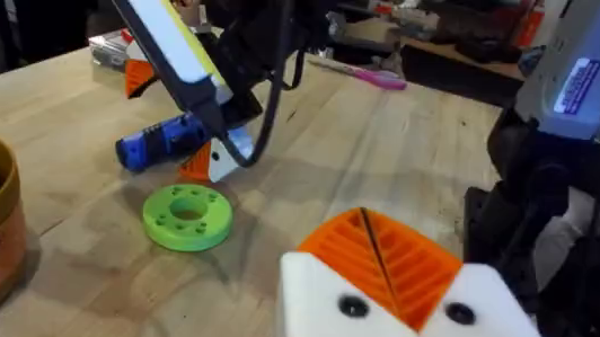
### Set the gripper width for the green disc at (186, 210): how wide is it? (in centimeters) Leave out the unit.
8.5

